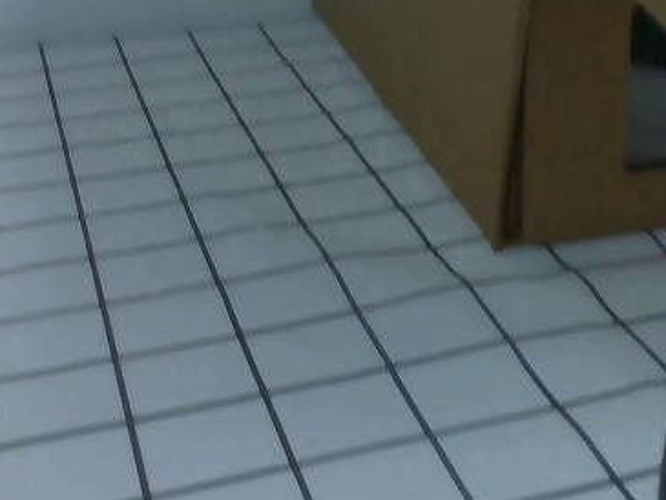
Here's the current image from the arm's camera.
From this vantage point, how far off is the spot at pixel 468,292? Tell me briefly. The spot at pixel 468,292 is at a depth of 47.1 centimetres.
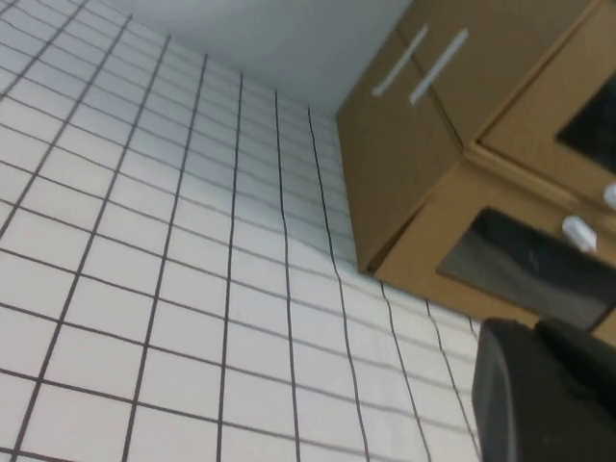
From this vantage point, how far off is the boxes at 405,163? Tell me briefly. The boxes at 405,163 is at a depth of 53.1 centimetres.
